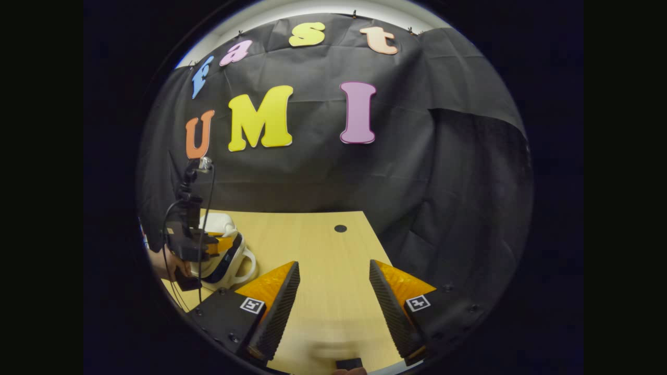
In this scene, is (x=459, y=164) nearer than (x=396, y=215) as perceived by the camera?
Yes

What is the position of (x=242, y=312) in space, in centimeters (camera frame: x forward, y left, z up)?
(6.1, 4.6, -6.4)

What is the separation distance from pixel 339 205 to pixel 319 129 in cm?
44.5

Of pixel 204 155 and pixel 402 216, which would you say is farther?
pixel 402 216

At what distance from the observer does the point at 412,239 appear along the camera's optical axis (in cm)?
101.9

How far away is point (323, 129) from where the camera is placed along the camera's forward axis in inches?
28.07

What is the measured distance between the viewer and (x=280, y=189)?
82.7 centimetres

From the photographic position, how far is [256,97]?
63.2cm

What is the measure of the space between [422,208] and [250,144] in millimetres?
1028

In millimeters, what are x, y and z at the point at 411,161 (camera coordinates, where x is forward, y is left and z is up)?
(811, -422, 250)

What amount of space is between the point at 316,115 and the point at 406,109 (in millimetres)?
467

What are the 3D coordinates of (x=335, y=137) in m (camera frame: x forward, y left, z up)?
(0.734, -0.017, 0.341)

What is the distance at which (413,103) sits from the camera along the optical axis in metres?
0.685

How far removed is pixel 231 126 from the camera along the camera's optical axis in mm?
663

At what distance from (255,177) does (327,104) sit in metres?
0.531

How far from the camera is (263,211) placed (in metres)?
0.874

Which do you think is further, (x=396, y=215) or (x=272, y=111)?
(x=396, y=215)

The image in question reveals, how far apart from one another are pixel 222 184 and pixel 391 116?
0.961 metres

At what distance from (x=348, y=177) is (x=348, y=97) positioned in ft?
1.472

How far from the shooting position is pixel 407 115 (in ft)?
2.338

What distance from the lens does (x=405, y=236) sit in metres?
1.042
